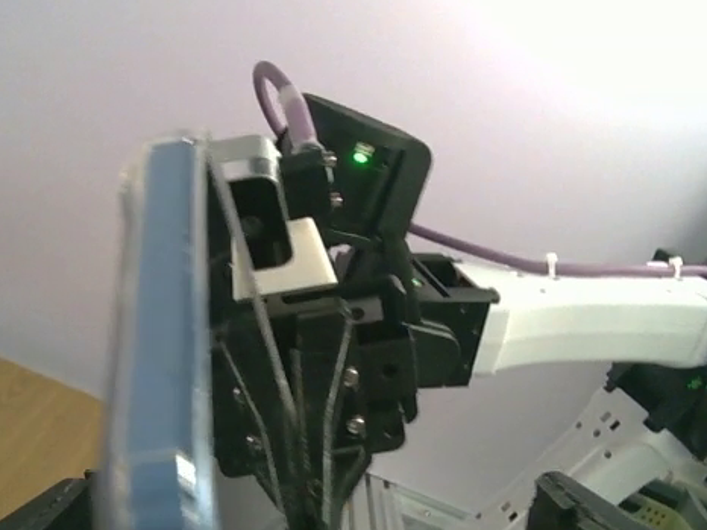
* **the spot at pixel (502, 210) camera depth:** 70.2 centimetres
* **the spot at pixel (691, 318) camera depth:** 38.8 centimetres
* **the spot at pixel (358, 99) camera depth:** 65.5 centimetres
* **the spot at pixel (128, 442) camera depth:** 5.6 centimetres
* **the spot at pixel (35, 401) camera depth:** 62.3 centimetres
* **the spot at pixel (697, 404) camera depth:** 41.1 centimetres
